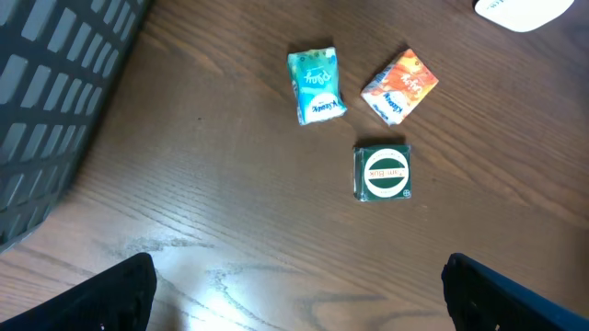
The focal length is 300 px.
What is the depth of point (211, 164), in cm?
33.2
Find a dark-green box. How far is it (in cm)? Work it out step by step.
Location: (381, 161)
Endpoints: (354, 173), (409, 173)
Size in the image = 409 - 354 = 55 px
Physical size ~ 6.5 cm
Distance = focal length * physical size / size in the image = 300 * 6.5 / 55 = 35.5 cm
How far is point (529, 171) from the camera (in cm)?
40.9
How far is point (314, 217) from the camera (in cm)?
35.7
